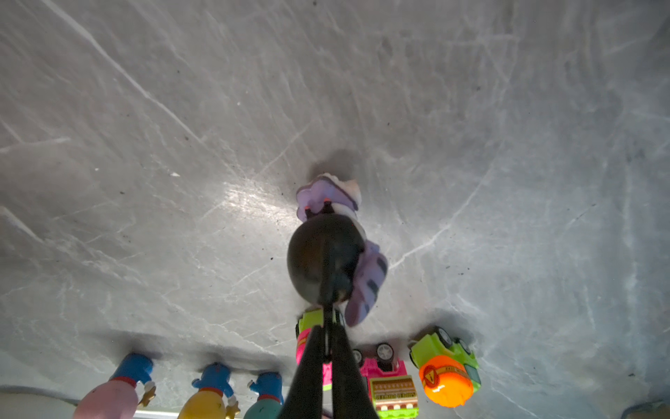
Q1. Figure out the distance from the fingertips to the black-purple figurine at x=308, y=261. (in mm)
A1. 32 mm

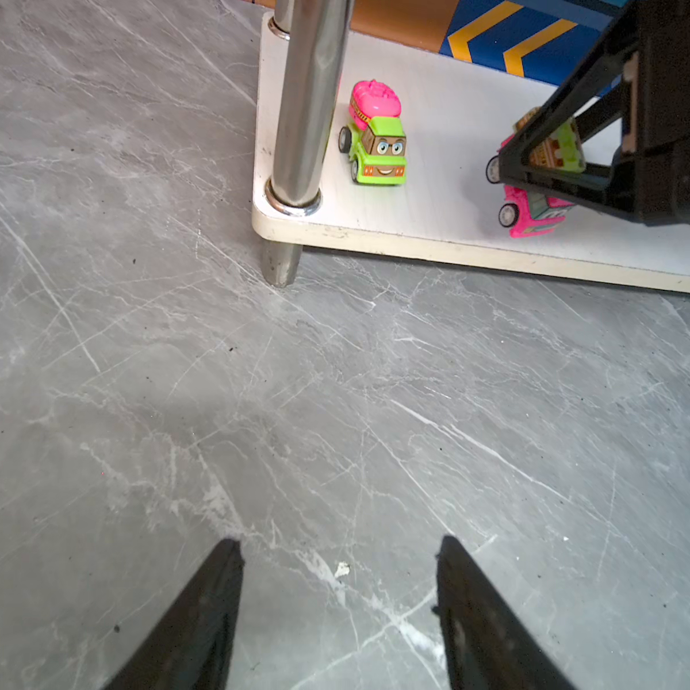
Q2. Figure out the distance from the fingertips to the pink-and-green truck at x=534, y=215. (in mm)
A2. 177 mm

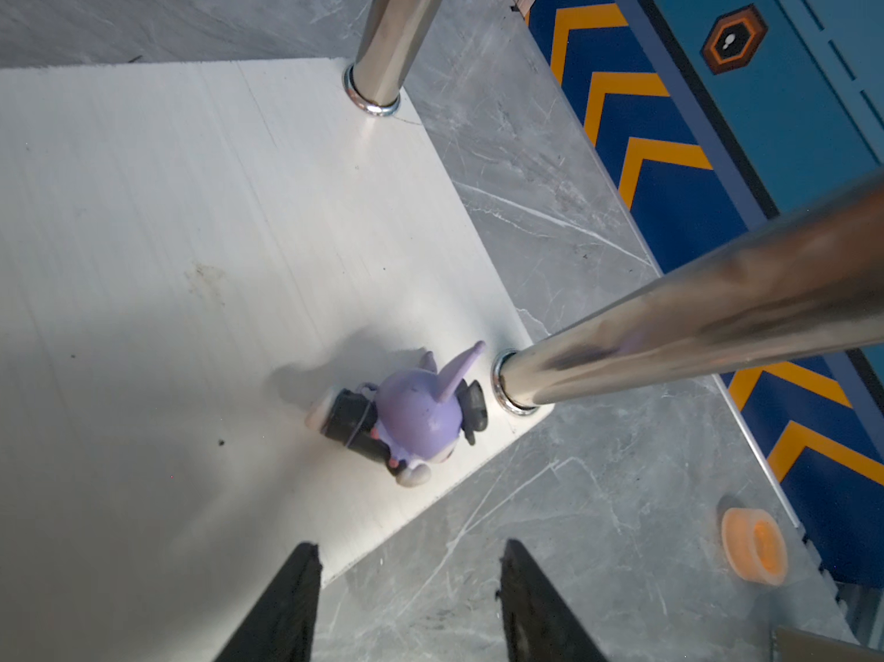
Q3. Figure out the distance from the fingertips to the shelves at x=109, y=240. (in mm)
A3. 138 mm

